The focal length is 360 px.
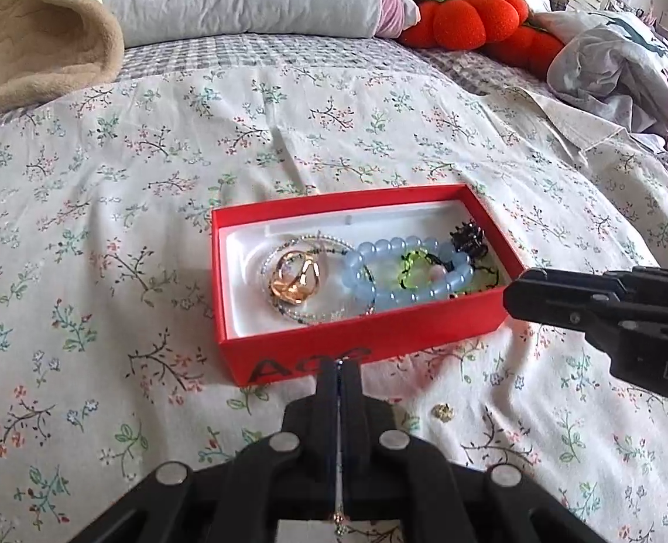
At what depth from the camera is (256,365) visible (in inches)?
7.10

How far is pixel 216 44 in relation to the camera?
531mm

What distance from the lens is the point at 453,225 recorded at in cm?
24.1

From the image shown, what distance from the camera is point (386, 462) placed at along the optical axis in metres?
0.07

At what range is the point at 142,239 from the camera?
0.26m

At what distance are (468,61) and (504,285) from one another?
2.218 ft

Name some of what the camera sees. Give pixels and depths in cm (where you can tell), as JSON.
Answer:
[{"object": "blue bead bracelet", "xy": [400, 277]}, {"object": "thin silver chain", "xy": [339, 468]}, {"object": "floral bedspread", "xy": [60, 292], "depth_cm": 21.3}]

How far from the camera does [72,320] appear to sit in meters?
0.20

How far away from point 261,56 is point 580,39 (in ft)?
2.13

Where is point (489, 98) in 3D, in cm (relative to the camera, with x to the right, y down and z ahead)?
(26.6, -29.9, 52.9)

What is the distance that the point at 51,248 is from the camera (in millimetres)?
236

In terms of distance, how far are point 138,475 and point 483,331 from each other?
23.5cm

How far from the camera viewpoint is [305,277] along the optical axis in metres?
0.21

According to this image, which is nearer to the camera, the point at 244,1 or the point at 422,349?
the point at 422,349

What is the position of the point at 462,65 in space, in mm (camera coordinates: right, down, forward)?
(272, -441, 646)

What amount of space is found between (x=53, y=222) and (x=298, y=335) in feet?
0.90

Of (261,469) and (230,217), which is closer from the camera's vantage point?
(261,469)

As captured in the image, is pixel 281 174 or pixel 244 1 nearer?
pixel 281 174
